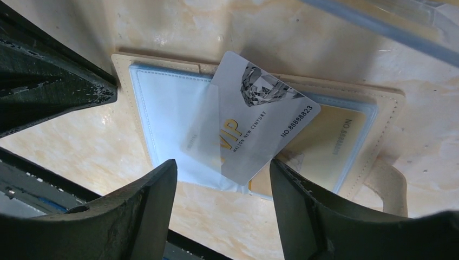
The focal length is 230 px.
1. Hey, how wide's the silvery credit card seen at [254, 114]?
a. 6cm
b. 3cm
a
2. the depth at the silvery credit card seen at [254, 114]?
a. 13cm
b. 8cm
a
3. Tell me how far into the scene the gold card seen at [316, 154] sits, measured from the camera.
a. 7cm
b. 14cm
b
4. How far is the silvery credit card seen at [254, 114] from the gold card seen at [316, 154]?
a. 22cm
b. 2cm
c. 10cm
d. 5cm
d
